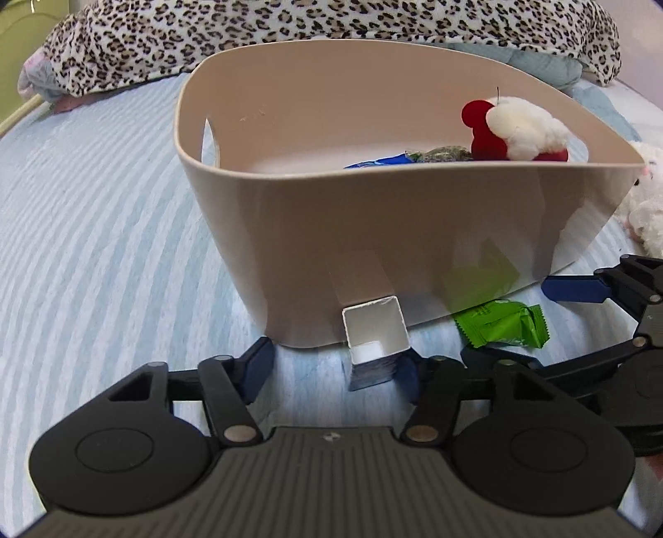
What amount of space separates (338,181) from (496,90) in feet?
0.985

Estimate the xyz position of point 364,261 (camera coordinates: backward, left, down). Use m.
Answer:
(-0.098, -0.010, -0.003)

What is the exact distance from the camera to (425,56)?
0.739 ft

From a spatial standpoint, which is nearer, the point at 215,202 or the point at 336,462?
the point at 336,462

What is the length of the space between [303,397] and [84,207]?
0.277m

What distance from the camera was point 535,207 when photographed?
9.7cm

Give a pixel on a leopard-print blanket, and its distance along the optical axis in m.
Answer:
(290, 34), 0.442 m

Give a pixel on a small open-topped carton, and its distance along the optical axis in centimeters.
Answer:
(374,339), 11.3 centimeters

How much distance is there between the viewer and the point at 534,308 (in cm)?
16.1

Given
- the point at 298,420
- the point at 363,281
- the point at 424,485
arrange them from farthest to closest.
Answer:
the point at 298,420, the point at 363,281, the point at 424,485

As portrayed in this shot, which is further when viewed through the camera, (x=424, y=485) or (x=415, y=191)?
(x=415, y=191)

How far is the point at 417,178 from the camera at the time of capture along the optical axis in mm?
73

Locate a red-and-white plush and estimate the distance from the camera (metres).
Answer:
[518,128], 0.134 metres

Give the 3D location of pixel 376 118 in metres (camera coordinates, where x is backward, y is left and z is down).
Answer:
(-0.260, -0.040, -0.140)

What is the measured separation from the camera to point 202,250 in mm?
201

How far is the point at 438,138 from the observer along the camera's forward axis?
288 mm

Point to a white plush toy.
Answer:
(646, 206)

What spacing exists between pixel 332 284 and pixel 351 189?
0.139 ft

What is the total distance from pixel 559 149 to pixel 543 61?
602 mm

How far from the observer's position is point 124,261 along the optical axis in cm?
19.2

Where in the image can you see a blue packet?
[373,162]

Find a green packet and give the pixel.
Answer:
[503,325]

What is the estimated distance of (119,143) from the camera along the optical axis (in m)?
0.307
